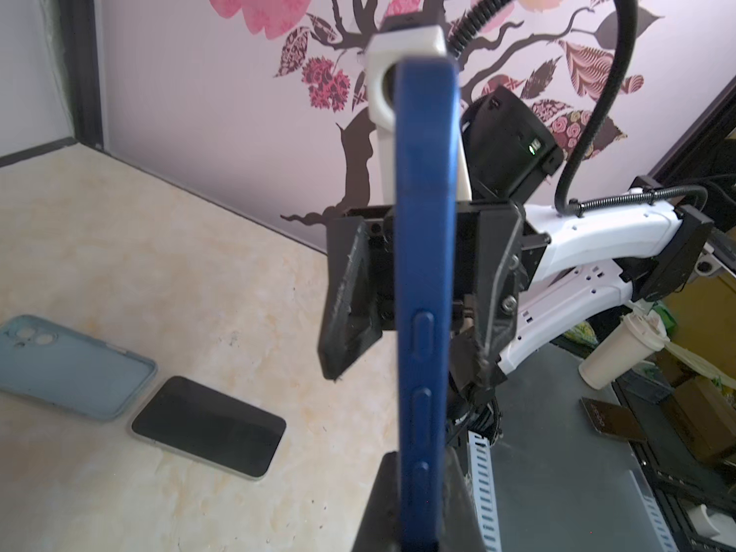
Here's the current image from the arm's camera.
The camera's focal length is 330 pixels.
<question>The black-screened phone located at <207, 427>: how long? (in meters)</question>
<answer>around 0.148 meters</answer>
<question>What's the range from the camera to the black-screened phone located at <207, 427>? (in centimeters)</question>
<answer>around 37.8 centimeters</answer>
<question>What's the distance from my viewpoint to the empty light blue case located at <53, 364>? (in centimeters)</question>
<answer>around 35.7 centimeters</answer>
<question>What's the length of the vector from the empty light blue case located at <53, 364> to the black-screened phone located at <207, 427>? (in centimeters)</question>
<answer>around 17.1 centimeters</answer>
